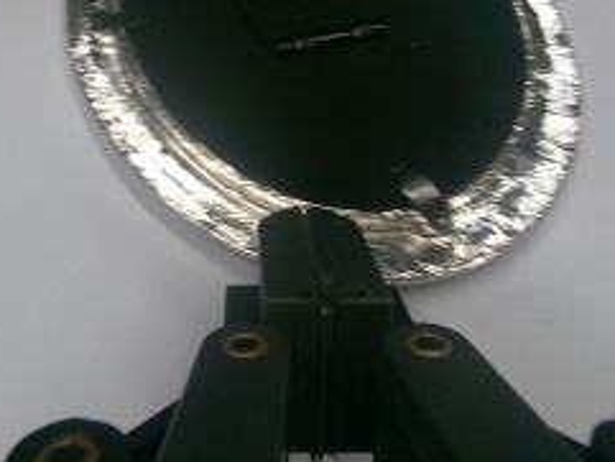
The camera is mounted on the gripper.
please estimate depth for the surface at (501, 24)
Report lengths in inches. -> Depth: 6.0 inches.
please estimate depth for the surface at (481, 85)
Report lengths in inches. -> Depth: 5.6 inches.
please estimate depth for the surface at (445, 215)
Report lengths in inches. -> Depth: 4.9 inches.
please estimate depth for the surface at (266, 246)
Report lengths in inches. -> Depth: 3.3 inches.
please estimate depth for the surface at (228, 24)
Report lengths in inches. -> Depth: 5.8 inches.
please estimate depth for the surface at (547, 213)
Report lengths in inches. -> Depth: 5.0 inches.
